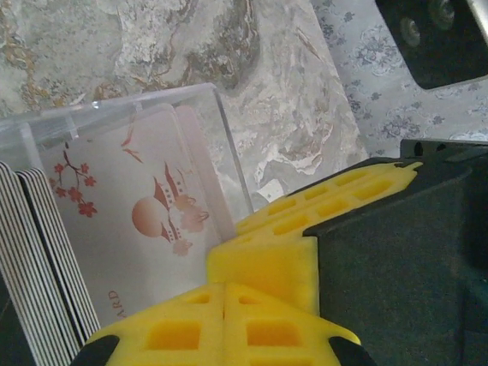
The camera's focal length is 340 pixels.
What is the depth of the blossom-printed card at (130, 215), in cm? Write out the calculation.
True size ≈ 4.3 cm
Opposite edges: (70, 238), (202, 189)
Size in pixels = √((202 − 70)² + (238 − 189)²) = 141 px
Depth = focal length × true size / size in pixels = 340 × 4.3 / 141 = 10.4 cm
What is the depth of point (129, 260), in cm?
10.4
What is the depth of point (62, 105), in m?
0.147
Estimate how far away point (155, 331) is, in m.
0.069
